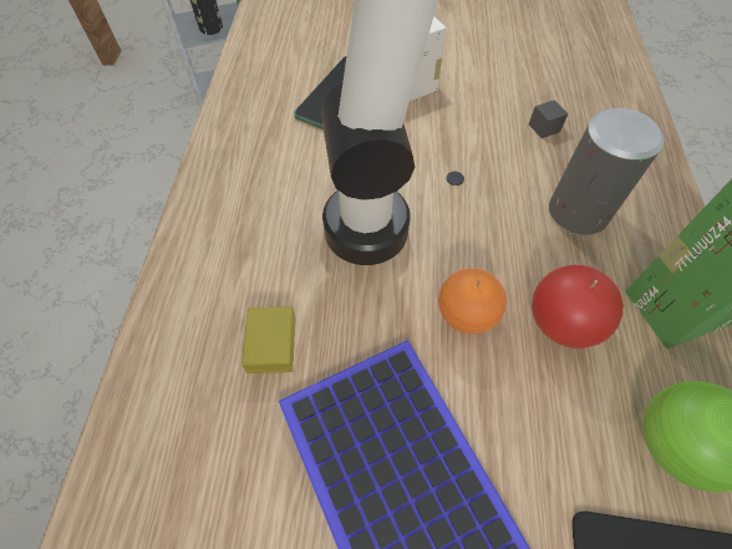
nearest pick (the cube seen at (548, 118), the block seen at (269, 340)) ... block
the can seen at (604, 169) depth estimate (mm) ... 444
Euclidean distance the can seen at (604, 169) to the cube seen at (548, 118) (mm) ... 165
depth at the point at (501, 506) (mm) ... 377
the point at (441, 397) depth value (mm) ... 423
depth reading for the point at (401, 199) (mm) ... 509
the point at (628, 294) z distance from camera (mm) ... 487
the point at (347, 509) distance to camera (mm) ... 373
